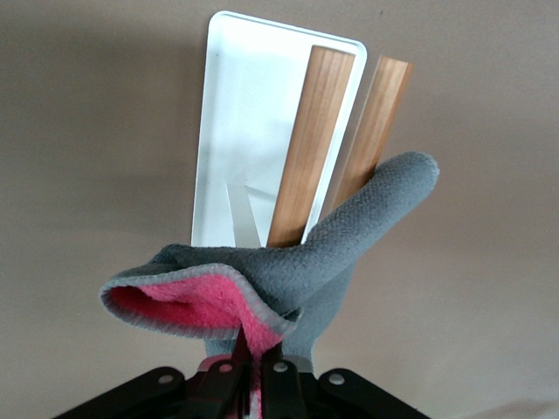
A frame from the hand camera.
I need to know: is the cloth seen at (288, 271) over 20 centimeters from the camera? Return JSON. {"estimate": false}
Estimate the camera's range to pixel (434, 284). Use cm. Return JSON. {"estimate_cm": 39.4}
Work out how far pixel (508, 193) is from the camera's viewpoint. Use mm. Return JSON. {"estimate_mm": 339}
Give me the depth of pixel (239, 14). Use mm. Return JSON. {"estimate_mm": 201}
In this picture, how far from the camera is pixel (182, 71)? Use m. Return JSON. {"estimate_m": 0.214}
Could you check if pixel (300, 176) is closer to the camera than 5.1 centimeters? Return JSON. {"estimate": false}
